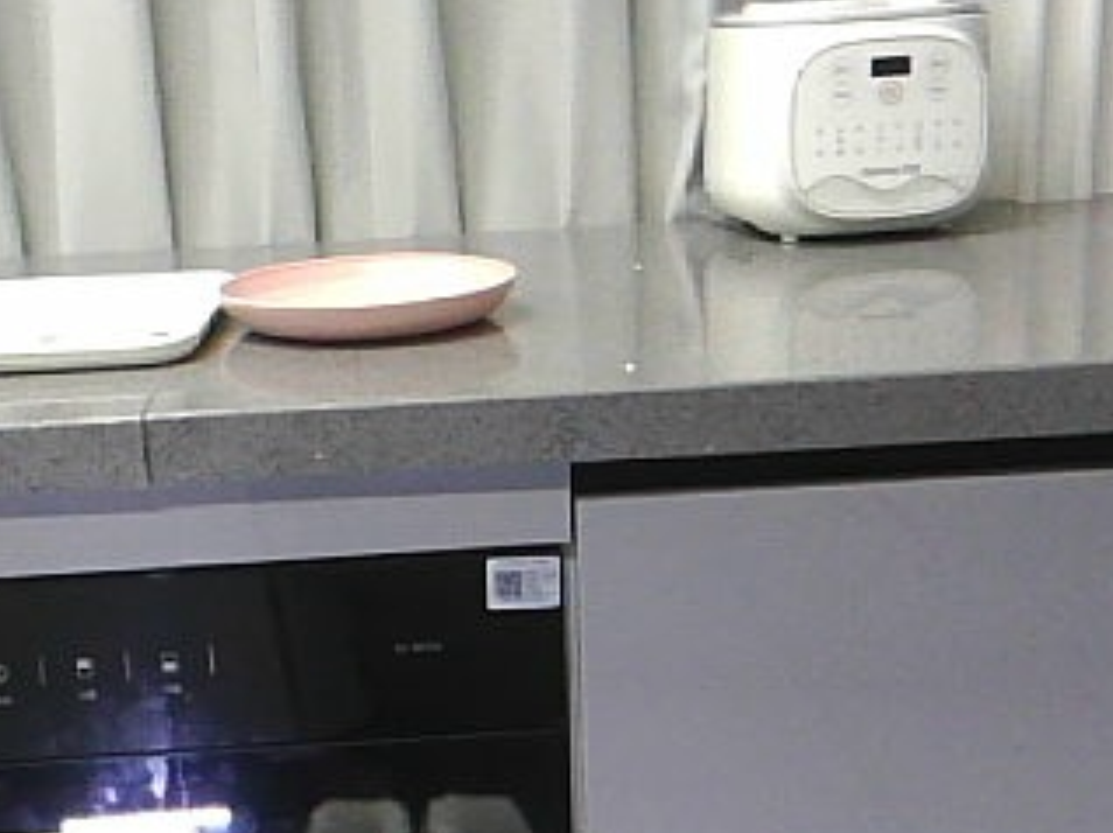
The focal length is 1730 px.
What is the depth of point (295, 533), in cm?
95.2
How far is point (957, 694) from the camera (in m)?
0.986
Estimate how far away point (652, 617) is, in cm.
97.0
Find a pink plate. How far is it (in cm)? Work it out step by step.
Position in the image: (425, 302)
Endpoints: (222, 307), (508, 287)
Size in the image = sqrt((508 - 222)^2 + (307 - 287)^2) = 287 px
Real size: about 18.1 cm
Depth = focal length * real size / size in the image = 1730 * 18.1 / 287 = 109.1 cm
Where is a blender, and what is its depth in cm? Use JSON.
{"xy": [852, 26], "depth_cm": 129.8}
